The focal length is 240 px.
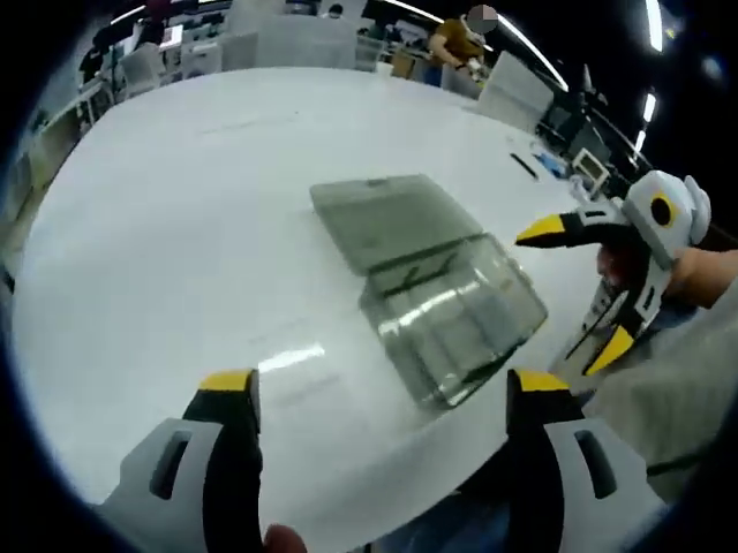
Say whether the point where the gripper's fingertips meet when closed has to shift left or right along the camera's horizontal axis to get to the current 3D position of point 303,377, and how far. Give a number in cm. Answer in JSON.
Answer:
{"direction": "left", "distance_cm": 5.4}

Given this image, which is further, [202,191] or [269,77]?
[269,77]

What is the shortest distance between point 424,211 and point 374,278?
0.156 meters

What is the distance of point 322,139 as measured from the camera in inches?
14.20

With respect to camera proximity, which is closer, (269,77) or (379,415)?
(379,415)

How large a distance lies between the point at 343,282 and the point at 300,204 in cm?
11.1

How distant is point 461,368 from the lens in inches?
8.08

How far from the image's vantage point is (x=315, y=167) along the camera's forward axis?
0.311 metres

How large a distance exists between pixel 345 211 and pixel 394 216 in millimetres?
60

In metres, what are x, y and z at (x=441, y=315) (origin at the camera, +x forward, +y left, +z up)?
(0.233, -0.061, -0.046)

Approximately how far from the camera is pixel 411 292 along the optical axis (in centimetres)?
23.8

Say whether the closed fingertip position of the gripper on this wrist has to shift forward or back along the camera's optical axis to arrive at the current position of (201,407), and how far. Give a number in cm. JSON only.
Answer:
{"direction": "back", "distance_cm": 6.4}

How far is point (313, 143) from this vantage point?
1.138 ft

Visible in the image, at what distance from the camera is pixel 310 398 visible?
0.519 feet

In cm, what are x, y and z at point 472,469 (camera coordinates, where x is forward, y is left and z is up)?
(14.9, -8.2, -17.7)

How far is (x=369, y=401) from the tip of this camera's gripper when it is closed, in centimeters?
6.9

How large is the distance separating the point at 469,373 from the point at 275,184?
0.301 metres

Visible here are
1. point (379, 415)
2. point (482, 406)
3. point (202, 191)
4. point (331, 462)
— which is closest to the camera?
point (331, 462)

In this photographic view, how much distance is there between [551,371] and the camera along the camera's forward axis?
0.754ft

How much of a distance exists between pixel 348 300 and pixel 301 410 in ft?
0.341

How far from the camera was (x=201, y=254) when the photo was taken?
0.192 m

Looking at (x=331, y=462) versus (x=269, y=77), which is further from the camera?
(x=269, y=77)

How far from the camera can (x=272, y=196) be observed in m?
0.259

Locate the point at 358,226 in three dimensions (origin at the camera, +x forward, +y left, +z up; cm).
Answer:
(24.0, 2.1, 4.2)

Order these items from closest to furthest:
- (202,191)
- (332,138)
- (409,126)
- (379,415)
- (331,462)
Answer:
(331,462)
(379,415)
(202,191)
(332,138)
(409,126)

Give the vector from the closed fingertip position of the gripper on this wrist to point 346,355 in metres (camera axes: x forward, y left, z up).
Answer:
(0.062, 0.024, -0.019)

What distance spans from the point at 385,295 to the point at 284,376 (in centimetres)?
11.6
